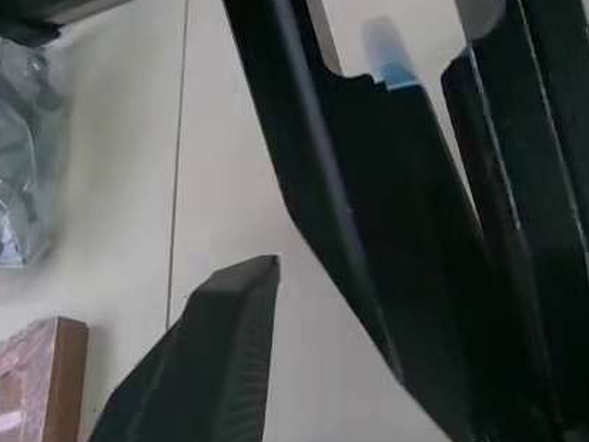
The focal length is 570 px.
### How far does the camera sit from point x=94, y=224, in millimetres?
299 mm

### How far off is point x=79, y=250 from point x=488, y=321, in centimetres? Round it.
26 cm

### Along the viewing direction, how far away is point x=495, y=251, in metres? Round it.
0.07 m

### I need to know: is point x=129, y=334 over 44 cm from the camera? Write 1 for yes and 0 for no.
0

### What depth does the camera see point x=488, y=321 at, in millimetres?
69 mm

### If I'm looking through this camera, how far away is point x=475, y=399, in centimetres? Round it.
7 cm

